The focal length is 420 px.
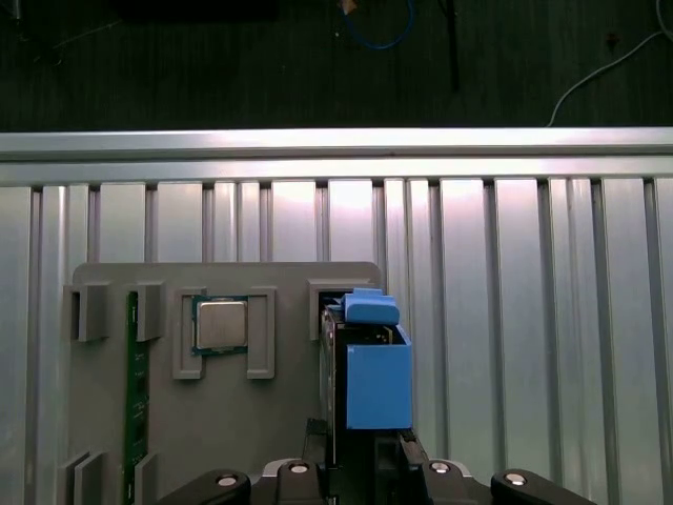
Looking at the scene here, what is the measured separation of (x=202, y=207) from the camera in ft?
0.941

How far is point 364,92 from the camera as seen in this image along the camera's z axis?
1.113m

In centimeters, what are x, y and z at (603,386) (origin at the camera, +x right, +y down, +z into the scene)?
(18.6, 9.0, 28.7)

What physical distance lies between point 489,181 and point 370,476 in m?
0.230

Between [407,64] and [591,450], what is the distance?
1.067 meters

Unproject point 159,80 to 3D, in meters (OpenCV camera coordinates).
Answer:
(-0.471, -0.468, 1.092)

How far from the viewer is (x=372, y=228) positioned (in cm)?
28.9

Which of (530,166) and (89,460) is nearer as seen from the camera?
(89,460)

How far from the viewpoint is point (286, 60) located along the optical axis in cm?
110.8

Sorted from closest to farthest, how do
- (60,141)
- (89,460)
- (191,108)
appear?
(89,460), (60,141), (191,108)

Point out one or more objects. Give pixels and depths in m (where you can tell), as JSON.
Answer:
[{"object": "disk", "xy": [328, 368]}, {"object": "green memory stick", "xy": [131, 390], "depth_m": 0.247}, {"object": "tray", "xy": [285, 285], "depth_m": 0.276}, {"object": "small square silver processor chip", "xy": [222, 325], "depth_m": 0.263}]

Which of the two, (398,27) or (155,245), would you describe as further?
(398,27)

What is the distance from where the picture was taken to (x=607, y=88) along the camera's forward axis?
1.156 meters

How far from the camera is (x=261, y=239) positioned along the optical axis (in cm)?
28.5

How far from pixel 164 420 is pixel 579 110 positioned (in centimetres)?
128.8

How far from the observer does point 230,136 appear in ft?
0.942

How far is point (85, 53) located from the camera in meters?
1.092

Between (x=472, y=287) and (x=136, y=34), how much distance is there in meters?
1.196
